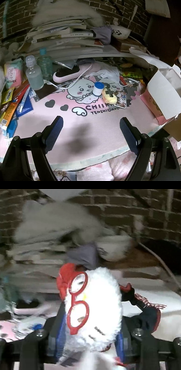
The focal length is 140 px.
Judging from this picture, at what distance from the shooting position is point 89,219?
509mm

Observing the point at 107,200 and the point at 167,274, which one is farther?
the point at 107,200

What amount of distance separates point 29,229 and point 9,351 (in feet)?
1.768

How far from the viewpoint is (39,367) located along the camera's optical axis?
0.174 feet

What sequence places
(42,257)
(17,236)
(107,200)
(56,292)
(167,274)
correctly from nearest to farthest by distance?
(167,274) < (56,292) < (42,257) < (17,236) < (107,200)

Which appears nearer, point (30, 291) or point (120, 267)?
point (120, 267)

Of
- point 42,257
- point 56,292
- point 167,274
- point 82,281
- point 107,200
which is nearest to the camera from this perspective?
point 82,281

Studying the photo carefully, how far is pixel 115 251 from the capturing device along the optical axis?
0.385 meters

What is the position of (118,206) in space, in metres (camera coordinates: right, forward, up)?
(0.129, 0.591, 0.337)

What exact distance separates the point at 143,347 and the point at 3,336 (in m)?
0.384

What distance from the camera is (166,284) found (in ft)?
1.045

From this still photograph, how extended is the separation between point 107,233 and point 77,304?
506mm

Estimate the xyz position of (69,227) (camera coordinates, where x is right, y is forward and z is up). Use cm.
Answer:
(-7.7, 49.7, 18.9)

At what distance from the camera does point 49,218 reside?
50.1cm

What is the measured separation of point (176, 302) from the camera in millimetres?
203

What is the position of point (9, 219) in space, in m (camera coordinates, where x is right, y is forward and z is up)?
(-0.496, 0.716, 0.355)

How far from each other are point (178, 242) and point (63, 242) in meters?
0.551

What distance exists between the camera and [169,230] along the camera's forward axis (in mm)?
586

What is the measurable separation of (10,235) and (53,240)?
0.517 metres

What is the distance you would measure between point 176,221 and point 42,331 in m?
0.722

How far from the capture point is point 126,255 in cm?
40.8

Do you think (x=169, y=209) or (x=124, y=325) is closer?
(x=124, y=325)

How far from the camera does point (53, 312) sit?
0.411 m
